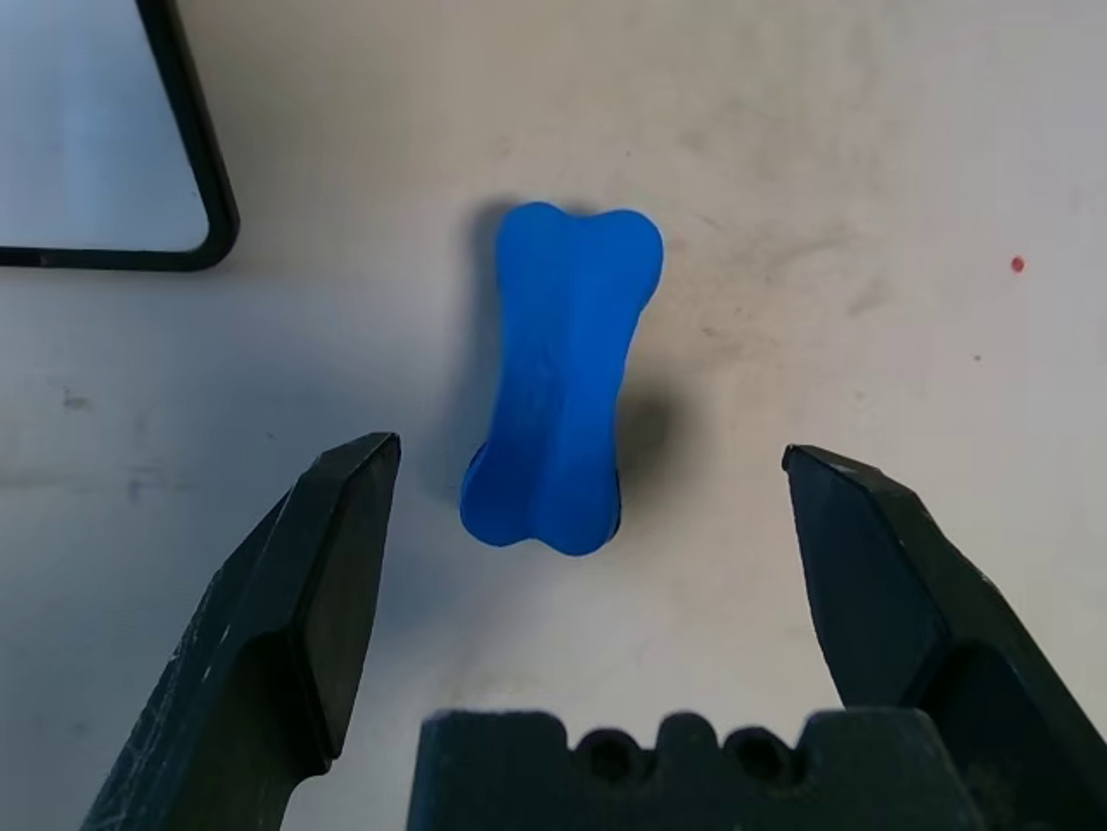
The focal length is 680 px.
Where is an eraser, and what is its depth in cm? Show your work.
Location: (563, 400)
Endpoints: (539, 540), (584, 216)
Span in the image = √((584 − 539)² + (540 − 216)²) = 327 px
Physical span ≈ 6.4 cm
Depth = focal length × physical span / span in the image = 680 × 6.4 / 327 = 13.3 cm
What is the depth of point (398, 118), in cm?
14.8
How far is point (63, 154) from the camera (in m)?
0.14
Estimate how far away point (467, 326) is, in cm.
15.0
